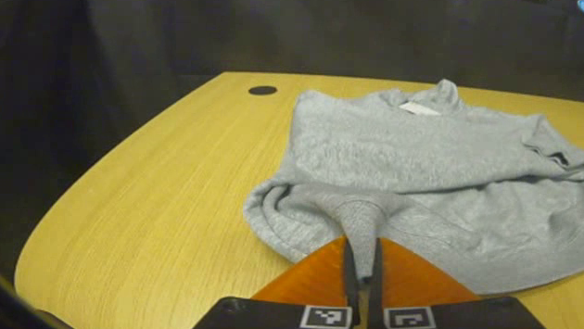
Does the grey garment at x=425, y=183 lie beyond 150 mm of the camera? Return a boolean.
True
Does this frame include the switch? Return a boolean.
False
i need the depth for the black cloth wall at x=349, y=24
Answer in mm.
Around 547 mm.
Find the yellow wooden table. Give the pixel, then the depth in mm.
x=147, y=229, 233 mm
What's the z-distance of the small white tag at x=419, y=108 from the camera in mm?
The camera is 435 mm from the small white tag at x=419, y=108.
